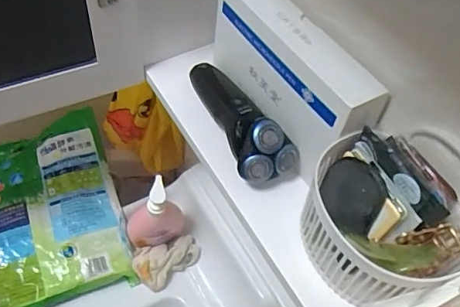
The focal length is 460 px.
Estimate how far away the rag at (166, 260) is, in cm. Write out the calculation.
Edge pixels: (137, 277), (195, 240)
True span ≈ 11.0 cm
Span in pixels = √((195 - 137)² + (277 - 240)²) = 69 px
Depth = focal length · true span / span in pixels = 460 · 11.0 / 69 = 73.3 cm
